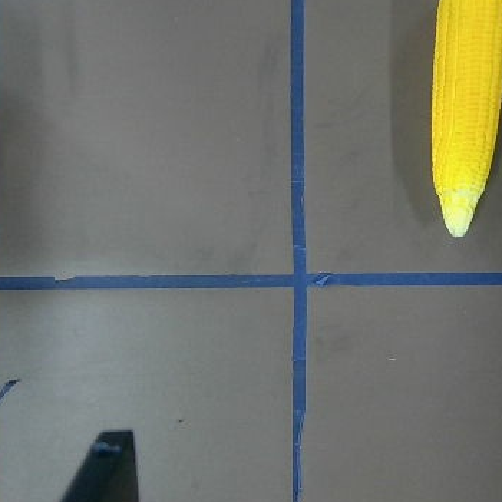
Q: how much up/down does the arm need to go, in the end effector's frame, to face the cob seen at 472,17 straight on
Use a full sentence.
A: According to the wrist camera, the cob seen at 472,17 sits relative to the claw's center line at 0.154 m up.
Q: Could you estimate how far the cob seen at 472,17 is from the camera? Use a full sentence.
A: From the lens, the cob seen at 472,17 is about 0.462 m away.
